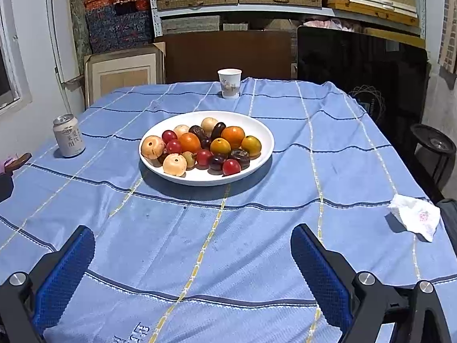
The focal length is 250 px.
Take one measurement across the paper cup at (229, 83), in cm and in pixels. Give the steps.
True size: about 9.3 cm
Opposite edges: (229, 68), (229, 98)
Apparent size = 98 - 68 = 30 px
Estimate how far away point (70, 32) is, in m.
1.492
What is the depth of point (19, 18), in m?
1.063
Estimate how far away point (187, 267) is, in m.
0.278
